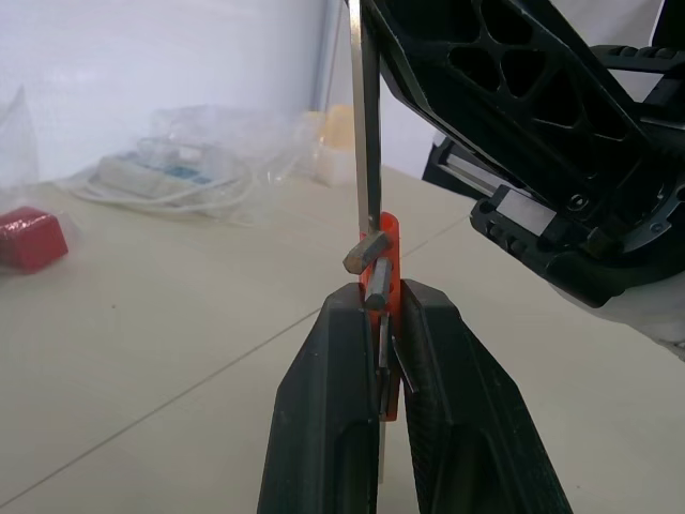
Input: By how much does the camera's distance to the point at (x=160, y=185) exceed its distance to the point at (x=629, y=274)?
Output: 421 mm
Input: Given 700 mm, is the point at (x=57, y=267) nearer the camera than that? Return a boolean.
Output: True
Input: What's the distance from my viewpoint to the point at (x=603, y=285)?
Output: 99 mm
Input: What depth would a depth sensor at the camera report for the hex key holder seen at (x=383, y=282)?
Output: 81 mm
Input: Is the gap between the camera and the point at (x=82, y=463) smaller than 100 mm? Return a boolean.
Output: False
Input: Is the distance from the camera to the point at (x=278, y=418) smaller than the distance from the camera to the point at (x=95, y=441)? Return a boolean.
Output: True
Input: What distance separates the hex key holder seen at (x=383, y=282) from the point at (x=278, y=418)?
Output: 32 mm
